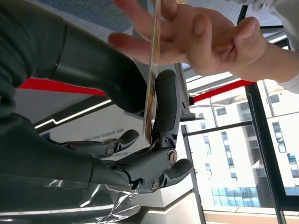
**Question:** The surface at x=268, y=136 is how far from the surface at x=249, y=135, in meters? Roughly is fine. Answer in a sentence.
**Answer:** Going straight from the surface at x=249, y=135 to the surface at x=268, y=136 covers 0.3 m.

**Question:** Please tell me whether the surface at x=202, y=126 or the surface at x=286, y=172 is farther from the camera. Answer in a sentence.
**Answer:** Seen from the camera, of the surface at x=202, y=126 and the surface at x=286, y=172 the further one is the surface at x=202, y=126.

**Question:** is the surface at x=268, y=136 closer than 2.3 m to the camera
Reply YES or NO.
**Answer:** NO.

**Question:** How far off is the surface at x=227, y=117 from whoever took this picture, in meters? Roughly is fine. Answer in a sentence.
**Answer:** Along the camera's viewing axis, the surface at x=227, y=117 is 3.7 m out.

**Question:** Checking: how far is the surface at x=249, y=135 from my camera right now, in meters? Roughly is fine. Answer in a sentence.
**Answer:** Looking through the camera, the surface at x=249, y=135 is about 3.4 m away.

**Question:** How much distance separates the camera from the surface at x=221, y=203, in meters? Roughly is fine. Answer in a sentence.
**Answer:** Seen from the camera, the surface at x=221, y=203 lies at a depth of 3.7 m.

